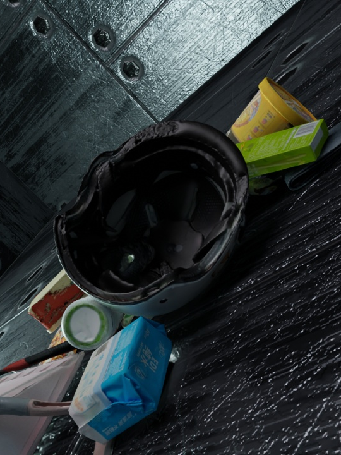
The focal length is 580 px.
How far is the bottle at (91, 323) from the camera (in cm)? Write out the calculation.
Edges: (65, 310), (112, 335)
Actual size ≈ 7.8 cm
Apparent size = √((112 − 65)² + (335 − 310)²) = 53 px
Depth = focal length × actual size ÷ apparent size = 580 × 7.8 ÷ 53 = 85.4 cm
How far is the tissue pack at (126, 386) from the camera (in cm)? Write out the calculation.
Edges: (149, 319), (97, 442)
Actual size ≈ 14.8 cm
Apparent size = √((149 − 97)² + (442 − 319)²) = 134 px
Depth = focal length × actual size ÷ apparent size = 580 × 14.8 ÷ 134 = 64.1 cm
